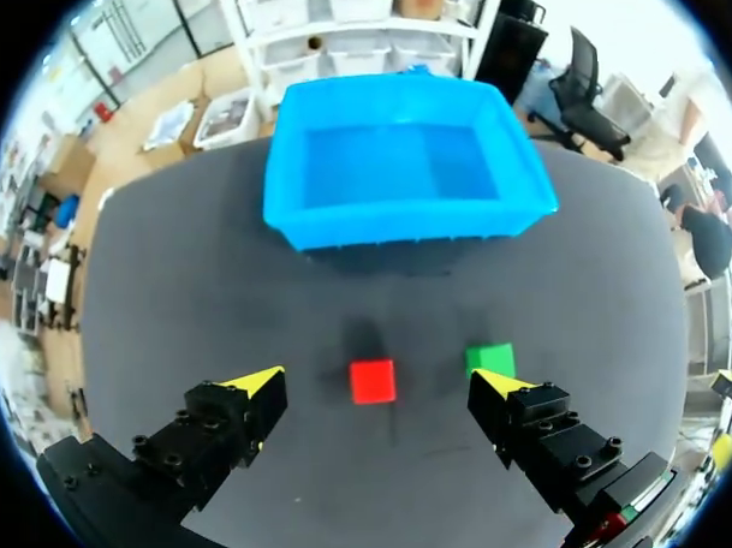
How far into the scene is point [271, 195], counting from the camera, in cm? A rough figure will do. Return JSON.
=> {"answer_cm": 16}
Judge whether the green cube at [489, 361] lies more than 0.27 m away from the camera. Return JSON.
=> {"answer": false}
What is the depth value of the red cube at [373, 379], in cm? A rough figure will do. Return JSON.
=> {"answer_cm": 17}
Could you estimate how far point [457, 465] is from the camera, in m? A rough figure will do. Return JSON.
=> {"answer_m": 0.17}
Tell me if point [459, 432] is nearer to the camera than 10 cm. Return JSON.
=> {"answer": false}
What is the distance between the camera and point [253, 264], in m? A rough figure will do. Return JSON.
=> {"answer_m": 0.22}
